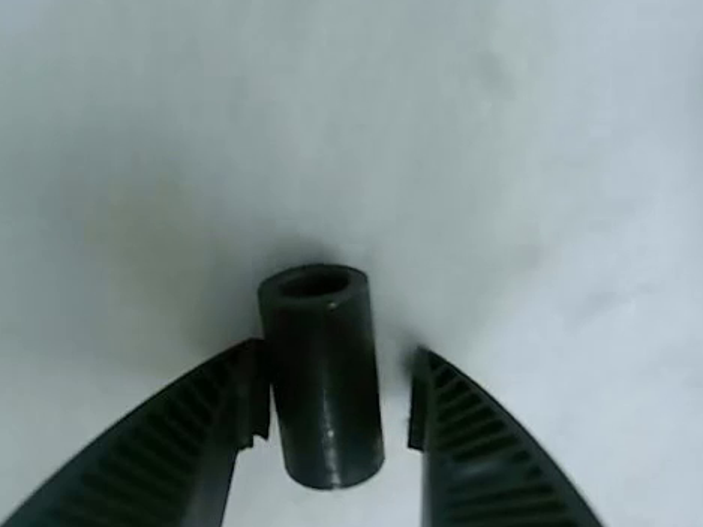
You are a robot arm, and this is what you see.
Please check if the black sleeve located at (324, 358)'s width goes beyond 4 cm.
No.
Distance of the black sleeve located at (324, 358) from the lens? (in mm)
About 122 mm.
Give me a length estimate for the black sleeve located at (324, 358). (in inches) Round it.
About 2 in.
